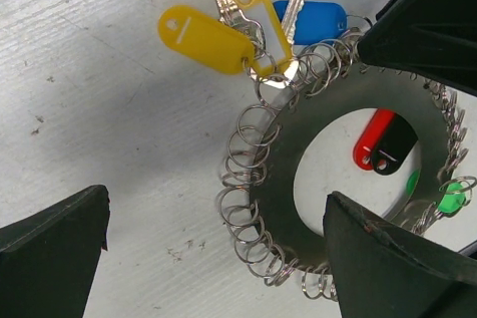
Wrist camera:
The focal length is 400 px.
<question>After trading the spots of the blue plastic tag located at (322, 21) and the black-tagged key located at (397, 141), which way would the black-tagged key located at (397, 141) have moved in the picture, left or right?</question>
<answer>left</answer>
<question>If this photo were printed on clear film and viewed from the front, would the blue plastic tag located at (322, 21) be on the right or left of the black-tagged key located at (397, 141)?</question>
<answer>left</answer>
